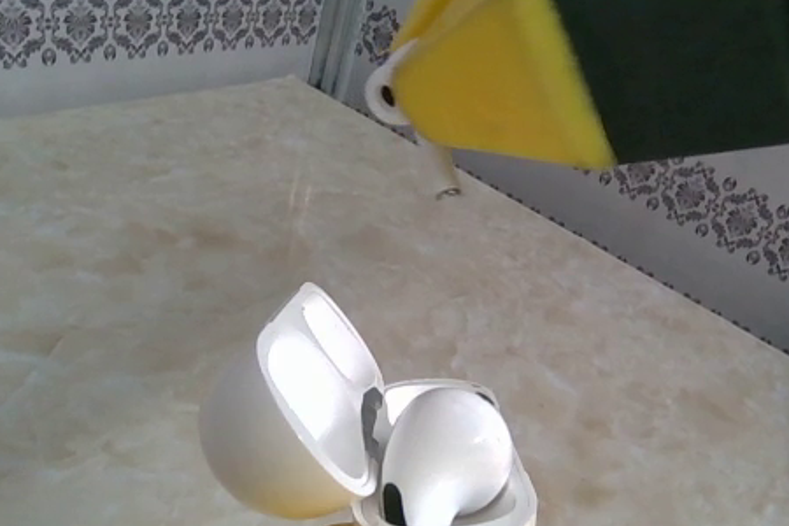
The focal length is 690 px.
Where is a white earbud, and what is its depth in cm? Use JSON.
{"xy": [449, 449], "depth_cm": 7.8}
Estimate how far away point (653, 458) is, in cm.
47.9
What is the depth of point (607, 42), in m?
0.103
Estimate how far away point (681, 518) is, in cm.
44.0
